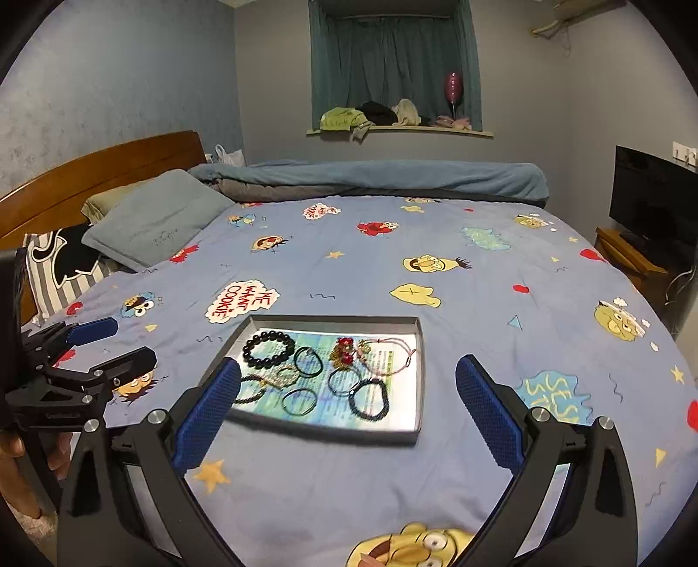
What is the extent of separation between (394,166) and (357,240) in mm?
592

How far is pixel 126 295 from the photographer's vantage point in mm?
584

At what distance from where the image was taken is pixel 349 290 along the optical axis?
54.1cm

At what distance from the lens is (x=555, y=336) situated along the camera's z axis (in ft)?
1.13

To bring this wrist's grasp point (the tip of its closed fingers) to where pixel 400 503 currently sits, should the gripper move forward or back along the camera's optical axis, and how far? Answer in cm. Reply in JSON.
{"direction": "forward", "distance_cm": 6.4}

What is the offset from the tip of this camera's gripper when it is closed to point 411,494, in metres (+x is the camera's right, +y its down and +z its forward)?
(0.064, 0.170, 0.071)

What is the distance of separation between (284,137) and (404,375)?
2398 mm

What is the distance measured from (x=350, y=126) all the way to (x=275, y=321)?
205.4cm

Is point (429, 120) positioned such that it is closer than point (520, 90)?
No

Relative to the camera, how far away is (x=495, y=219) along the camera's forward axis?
829 millimetres

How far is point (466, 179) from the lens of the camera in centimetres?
103.0

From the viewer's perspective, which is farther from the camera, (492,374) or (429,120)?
(429,120)

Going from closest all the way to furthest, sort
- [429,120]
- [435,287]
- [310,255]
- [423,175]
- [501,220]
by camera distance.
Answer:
[435,287] → [310,255] → [501,220] → [423,175] → [429,120]

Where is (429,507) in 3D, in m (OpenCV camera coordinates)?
(0.082, 0.215, 0.183)

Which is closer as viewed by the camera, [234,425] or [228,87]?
[234,425]

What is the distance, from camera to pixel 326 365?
1.246 ft

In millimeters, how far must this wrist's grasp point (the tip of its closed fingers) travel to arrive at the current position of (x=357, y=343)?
284

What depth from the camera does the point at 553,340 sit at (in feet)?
1.10

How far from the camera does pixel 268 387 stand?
349mm

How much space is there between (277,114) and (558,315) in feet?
8.21

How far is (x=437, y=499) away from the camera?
0.620ft

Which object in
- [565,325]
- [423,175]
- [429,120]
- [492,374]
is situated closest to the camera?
[492,374]

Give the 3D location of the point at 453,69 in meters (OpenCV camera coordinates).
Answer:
(1.055, -2.120, 1.833)

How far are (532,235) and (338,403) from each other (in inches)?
30.27

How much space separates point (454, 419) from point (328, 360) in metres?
0.20

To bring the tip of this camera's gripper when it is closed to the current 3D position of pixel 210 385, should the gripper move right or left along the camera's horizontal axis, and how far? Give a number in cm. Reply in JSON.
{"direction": "left", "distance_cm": 5.0}

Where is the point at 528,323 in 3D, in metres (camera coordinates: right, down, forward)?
(0.317, 0.066, 0.384)
